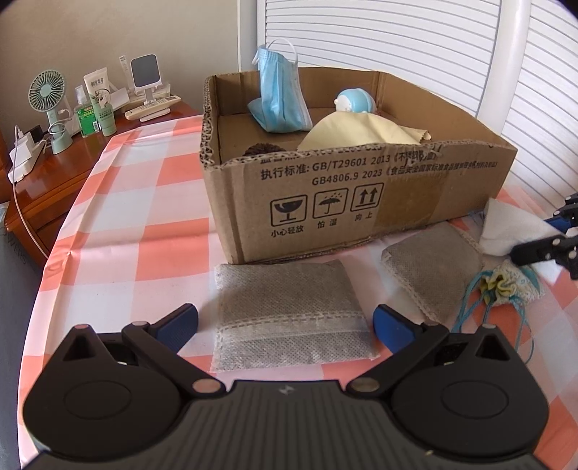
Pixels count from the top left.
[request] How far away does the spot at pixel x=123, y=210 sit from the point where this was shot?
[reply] 8.3 inches
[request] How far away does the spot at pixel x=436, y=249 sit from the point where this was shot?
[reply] 6.7 inches
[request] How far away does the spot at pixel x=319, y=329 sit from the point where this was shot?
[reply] 5.3 inches
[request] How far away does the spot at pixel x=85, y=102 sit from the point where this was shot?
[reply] 16.4 inches
